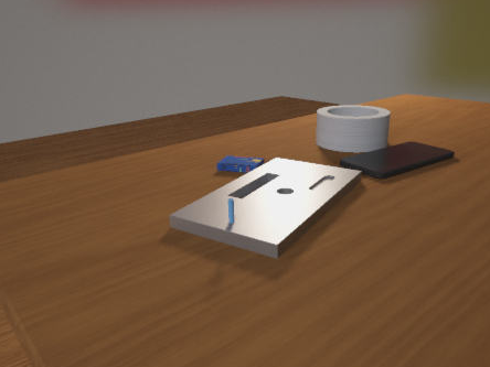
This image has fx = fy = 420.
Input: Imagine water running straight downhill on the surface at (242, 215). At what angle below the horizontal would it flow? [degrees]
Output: 0 degrees.
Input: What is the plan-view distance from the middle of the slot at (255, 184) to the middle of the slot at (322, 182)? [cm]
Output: 7 cm.
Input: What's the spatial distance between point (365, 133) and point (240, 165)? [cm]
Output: 19 cm.
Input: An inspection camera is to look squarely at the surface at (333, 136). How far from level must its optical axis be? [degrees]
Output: 0 degrees.
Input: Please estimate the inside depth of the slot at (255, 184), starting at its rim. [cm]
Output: 1 cm.
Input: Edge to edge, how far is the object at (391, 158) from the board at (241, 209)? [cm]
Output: 2 cm.
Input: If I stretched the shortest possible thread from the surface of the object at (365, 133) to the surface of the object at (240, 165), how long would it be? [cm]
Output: 12 cm.
